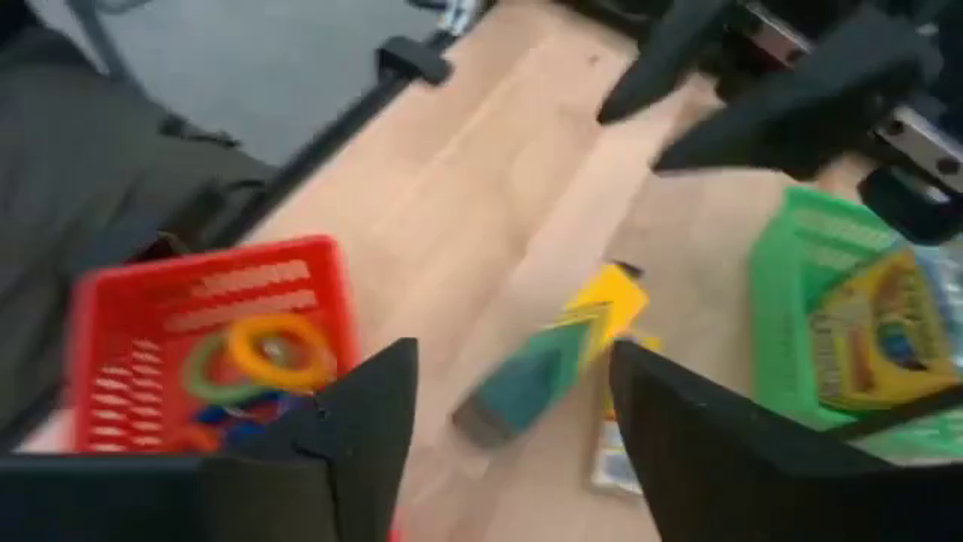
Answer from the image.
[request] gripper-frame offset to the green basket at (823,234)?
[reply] right by 8.1 inches, down by 1.1 inches and forward by 7.7 inches
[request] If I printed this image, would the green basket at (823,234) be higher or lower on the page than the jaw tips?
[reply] higher
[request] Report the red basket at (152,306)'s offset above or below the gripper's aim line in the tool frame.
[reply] down by 1.8 inches
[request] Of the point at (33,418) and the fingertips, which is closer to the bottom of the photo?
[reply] the point at (33,418)
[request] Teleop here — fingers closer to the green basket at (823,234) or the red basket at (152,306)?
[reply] the red basket
